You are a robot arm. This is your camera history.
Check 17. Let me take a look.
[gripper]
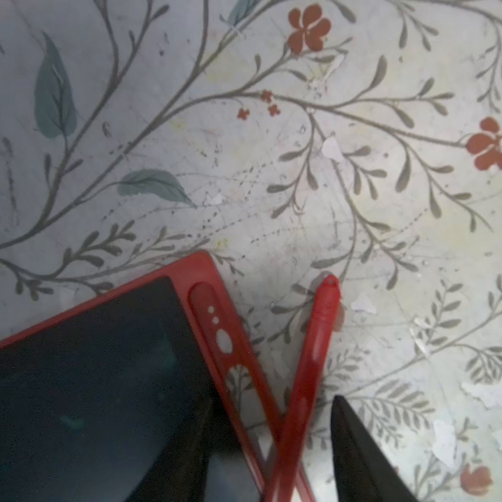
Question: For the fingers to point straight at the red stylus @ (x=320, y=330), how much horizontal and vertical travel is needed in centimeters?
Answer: Translate 1.8 cm to the right and 2.0 cm up.

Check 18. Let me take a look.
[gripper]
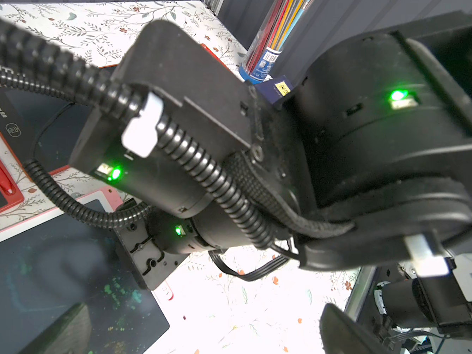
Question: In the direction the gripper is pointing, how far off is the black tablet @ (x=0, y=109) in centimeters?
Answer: I'd say 24.0 cm.

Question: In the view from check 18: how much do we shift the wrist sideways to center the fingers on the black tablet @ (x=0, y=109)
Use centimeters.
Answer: Maybe 25.3 cm to the left.

